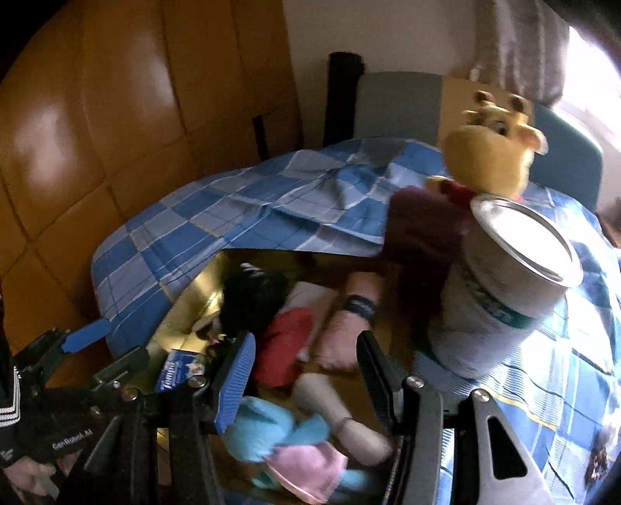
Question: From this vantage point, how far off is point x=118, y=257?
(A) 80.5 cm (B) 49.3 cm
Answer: B

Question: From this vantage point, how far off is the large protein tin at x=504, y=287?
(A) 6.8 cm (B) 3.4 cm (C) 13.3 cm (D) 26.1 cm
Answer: C

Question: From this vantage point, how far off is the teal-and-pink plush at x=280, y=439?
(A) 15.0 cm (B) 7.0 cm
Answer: A

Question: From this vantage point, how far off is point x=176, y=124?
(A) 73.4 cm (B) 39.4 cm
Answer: A

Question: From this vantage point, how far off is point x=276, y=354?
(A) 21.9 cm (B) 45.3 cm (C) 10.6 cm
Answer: A

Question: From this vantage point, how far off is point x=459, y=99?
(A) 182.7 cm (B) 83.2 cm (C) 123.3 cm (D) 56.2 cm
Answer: D

